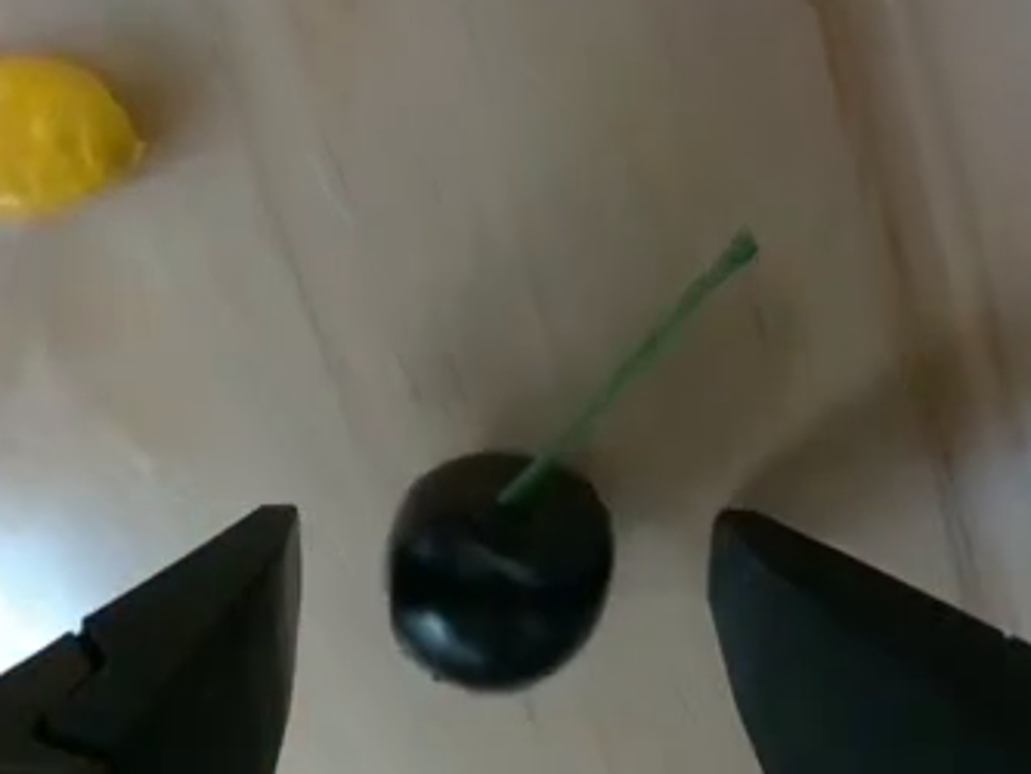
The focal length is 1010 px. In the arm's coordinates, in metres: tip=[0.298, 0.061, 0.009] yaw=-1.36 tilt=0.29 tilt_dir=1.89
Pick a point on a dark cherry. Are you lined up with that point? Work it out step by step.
Dark cherry: at (500, 568)
Going straight down, the gripper lands at: (510, 550)
Error right in the picture ≈ 0.000 m
Error up in the picture ≈ 0.002 m
Picture right, in the arm's axes = (cos(yaw), sin(yaw)) = (cos(-1.36), sin(-1.36)) = (0.209, -0.978)
Picture up, in the arm's axes = (-sin(yaw), cos(yaw)) = (0.978, 0.209)
Move = error right × picture right + error up × picture up = 0.000 × (0.209, -0.978) + 0.002 × (0.978, 0.209) = (0.002, 0.000) m
New position = tip + move = (0.298, 0.061) + (0.002, 0.000) = (0.300, 0.061) m
Distance to move = √(0.002² + 0.000²) = 0.002 m
Lined up (within 0.02 m)? 0.002 < 0.02, so yes
